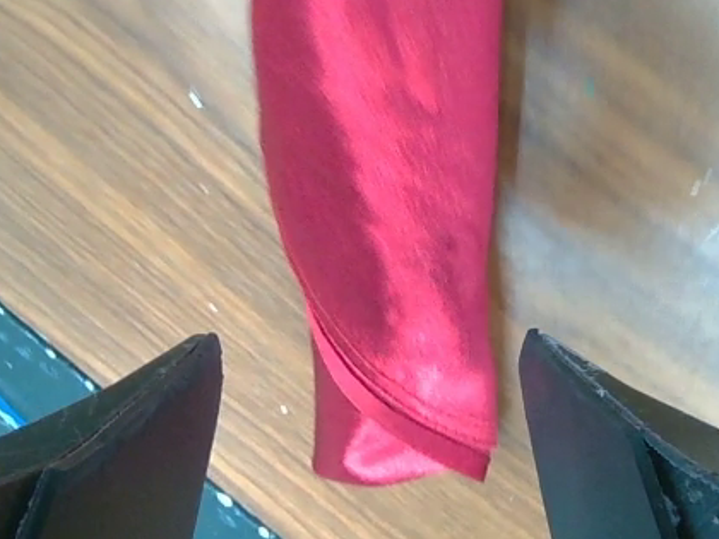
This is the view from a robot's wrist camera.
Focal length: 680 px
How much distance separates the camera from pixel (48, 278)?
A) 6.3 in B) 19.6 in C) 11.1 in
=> C)
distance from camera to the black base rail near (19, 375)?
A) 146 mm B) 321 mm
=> B)
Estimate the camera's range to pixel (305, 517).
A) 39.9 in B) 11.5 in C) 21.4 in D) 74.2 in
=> B)
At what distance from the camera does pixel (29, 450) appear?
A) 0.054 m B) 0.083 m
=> B)
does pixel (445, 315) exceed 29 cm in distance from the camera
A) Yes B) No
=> B)
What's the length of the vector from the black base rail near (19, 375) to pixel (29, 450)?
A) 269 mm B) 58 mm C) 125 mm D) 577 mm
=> A)
